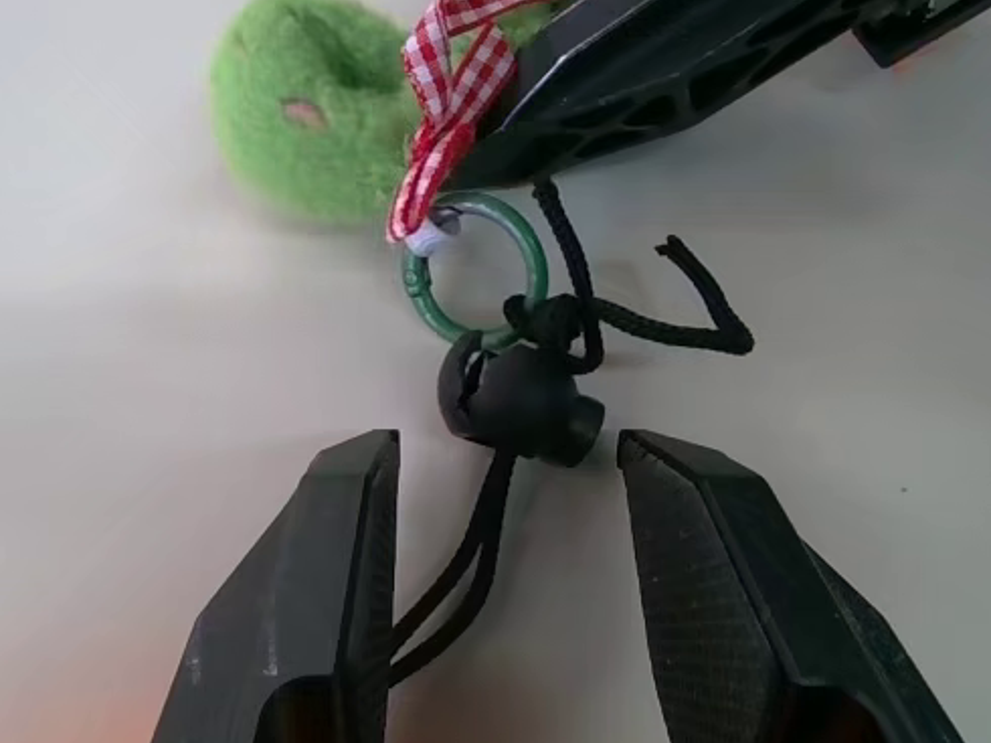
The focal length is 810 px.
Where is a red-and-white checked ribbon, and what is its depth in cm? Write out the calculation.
Pixel: (458, 98)
Opposite edges: (405, 45), (489, 106)
Apparent size = √((489 − 405)² + (106 − 45)²) = 104 px
Physical size ≈ 1.4 cm
Distance = focal length × physical size ÷ apparent size = 810 × 1.4 ÷ 104 = 10.9 cm
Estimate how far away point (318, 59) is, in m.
0.112
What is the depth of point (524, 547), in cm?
10.4
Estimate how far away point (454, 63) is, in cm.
10.6
